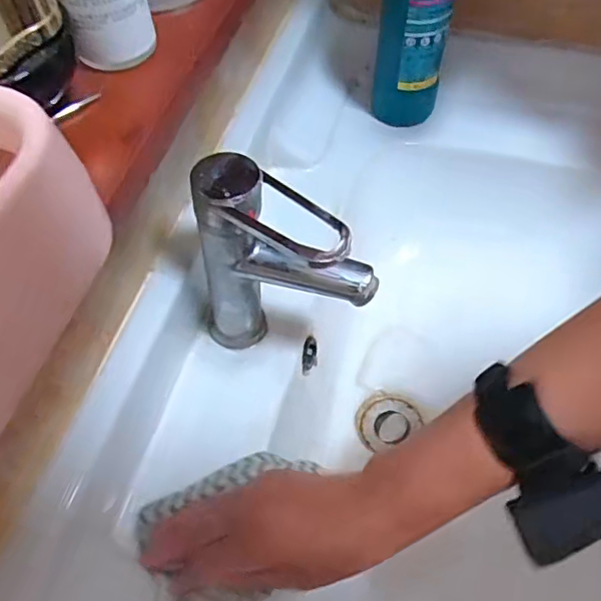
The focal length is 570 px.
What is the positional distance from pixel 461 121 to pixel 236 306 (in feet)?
1.181

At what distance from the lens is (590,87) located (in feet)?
2.014

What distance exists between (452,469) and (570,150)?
1.340 ft

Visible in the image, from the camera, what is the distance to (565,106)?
24.45 inches

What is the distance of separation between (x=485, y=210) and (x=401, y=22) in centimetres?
20.3

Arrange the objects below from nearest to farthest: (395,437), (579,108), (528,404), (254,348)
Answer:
(528,404)
(254,348)
(395,437)
(579,108)

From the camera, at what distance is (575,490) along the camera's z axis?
0.309 metres

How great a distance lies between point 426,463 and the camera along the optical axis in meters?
0.331

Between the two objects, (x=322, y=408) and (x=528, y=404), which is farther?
(x=322, y=408)

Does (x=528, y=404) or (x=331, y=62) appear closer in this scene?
(x=528, y=404)

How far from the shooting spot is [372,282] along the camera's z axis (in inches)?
14.90

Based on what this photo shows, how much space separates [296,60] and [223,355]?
0.339 meters

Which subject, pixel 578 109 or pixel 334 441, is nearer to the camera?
pixel 334 441

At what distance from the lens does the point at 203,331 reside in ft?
1.552

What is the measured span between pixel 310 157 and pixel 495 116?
0.699 feet

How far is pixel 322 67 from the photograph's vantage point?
626 millimetres

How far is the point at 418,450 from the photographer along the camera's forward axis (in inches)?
13.20

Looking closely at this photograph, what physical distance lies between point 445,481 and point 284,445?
0.252 m

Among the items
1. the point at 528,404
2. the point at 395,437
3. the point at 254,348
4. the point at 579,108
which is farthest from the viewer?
the point at 579,108

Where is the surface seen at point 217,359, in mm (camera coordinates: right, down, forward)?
(-67, 48, 462)

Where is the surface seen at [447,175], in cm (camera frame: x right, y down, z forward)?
(15.6, -13.3, 60.7)

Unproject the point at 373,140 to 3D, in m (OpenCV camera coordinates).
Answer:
(0.079, -0.174, 0.621)

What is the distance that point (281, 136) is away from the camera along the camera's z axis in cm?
58.5
